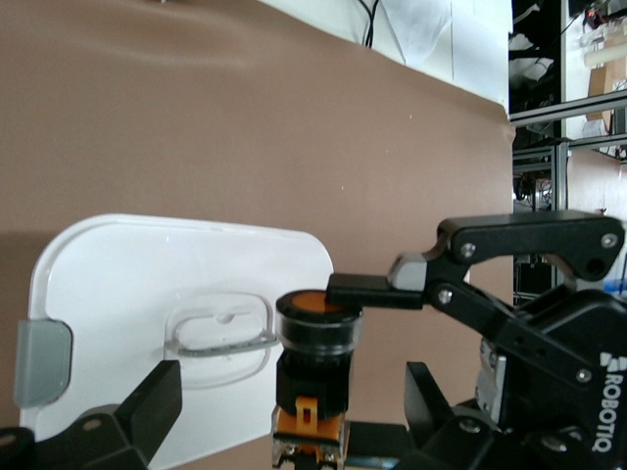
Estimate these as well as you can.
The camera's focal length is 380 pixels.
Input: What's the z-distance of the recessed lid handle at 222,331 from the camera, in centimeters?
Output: 39.3 centimeters
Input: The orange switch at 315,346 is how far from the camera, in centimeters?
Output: 17.1 centimeters
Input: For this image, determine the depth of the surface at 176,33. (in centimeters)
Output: 50.7 centimeters
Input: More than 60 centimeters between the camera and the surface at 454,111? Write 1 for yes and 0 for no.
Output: 1
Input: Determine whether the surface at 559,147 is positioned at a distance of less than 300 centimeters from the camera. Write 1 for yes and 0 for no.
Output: 1
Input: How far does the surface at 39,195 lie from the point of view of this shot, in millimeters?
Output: 410 millimeters
